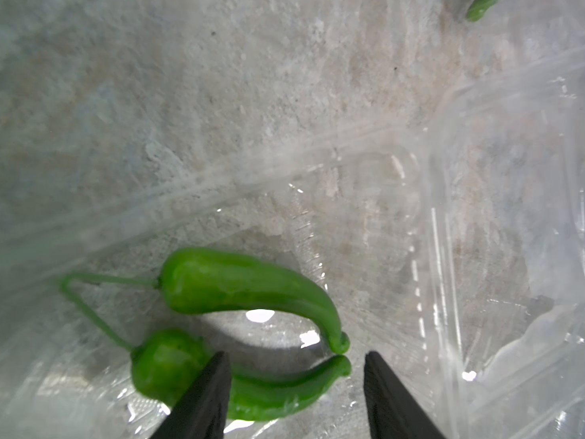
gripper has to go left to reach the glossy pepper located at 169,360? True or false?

true

